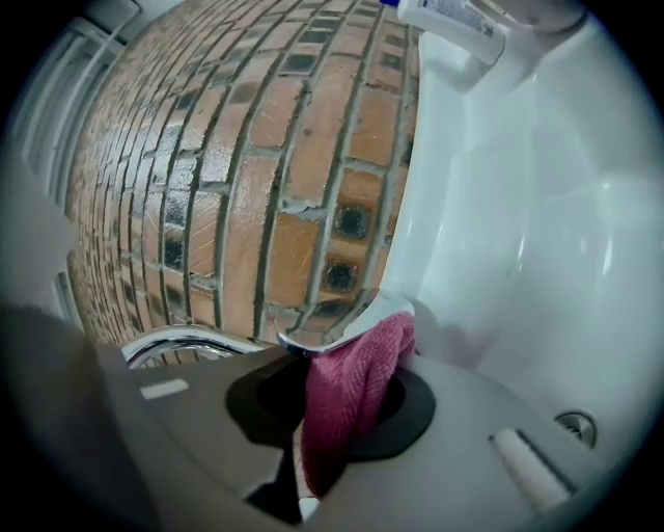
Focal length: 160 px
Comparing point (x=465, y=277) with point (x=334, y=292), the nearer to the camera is point (x=465, y=277).
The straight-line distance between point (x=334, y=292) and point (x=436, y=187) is 16.2 cm.
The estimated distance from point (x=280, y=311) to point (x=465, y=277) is 20.1 cm.
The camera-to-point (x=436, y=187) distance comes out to 13.7 cm.
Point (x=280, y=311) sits 19.0 cm from the camera.
